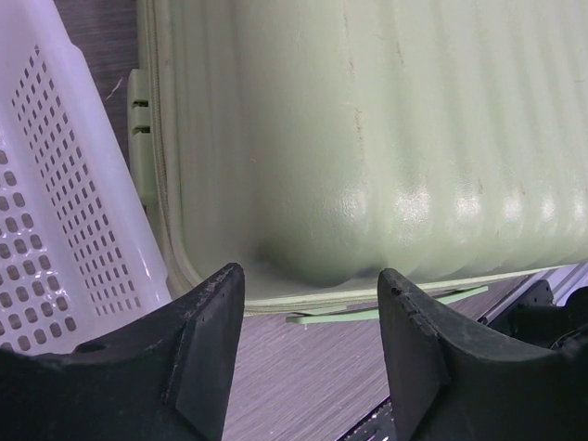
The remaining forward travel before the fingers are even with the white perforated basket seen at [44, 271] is 7.4 cm.
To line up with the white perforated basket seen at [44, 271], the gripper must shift left.
